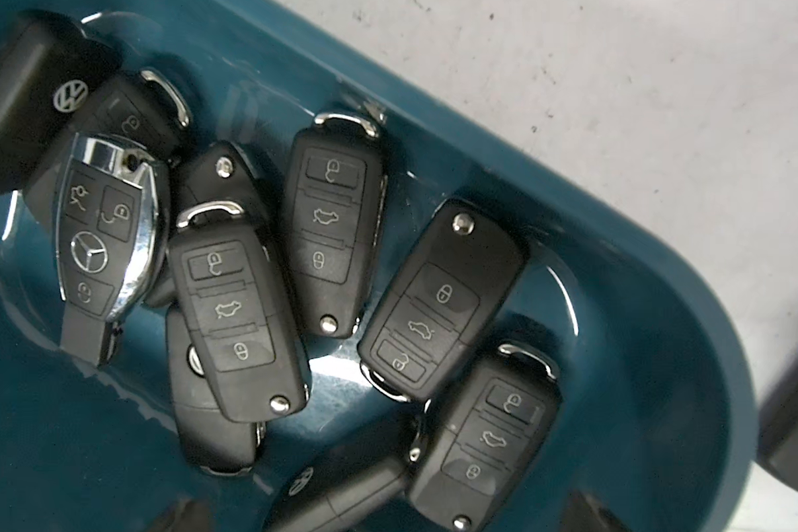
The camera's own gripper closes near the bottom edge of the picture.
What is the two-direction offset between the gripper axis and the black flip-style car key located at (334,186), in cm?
left 1.7 centimetres, then up 4.8 centimetres
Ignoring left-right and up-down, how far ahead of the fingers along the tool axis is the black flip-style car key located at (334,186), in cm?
about 7.1 centimetres
